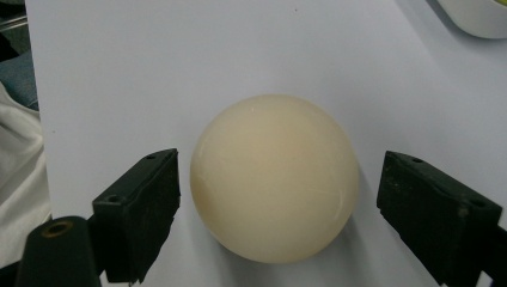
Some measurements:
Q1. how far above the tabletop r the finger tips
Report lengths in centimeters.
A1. 1.8cm

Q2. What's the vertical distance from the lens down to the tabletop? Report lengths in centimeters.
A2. 12.9cm

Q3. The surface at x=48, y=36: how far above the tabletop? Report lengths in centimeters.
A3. 0.0cm

